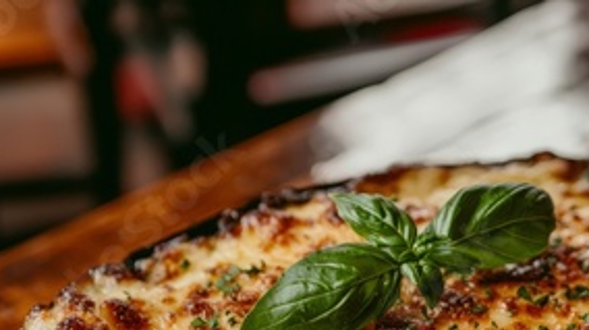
1. Give the depth of the green basil leaf seen at [326, 295] relative to the camera. Measure in centimeters.
39.4
2. what depth is the fresh basil sprig seen at [399, 254] at
Measure in centimeters.
41.0
3. What is the distance between the camera and pixel [581, 212] in centimeters?
46.0
4. So how far is the green basil leaf seen at [326, 295] from pixel [581, 212] in centimeters?
9.9
5. how far away is pixel [444, 123] from the camera in this shot
Measure in centimeters.
66.0
